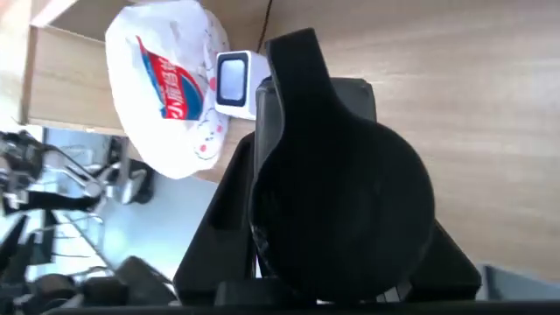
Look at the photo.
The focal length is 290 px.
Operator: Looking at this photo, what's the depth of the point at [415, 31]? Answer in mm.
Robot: I'd estimate 360 millimeters.
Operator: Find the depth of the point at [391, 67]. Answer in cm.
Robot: I'd say 37.6 centimeters.
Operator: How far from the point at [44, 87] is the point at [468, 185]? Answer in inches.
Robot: Somewhere around 38.3 inches.
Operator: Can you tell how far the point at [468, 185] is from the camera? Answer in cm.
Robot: About 31.3 centimeters.
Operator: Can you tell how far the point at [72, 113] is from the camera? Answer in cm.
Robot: That's 81.5 centimeters.
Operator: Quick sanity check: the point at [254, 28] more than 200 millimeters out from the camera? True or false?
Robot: True.
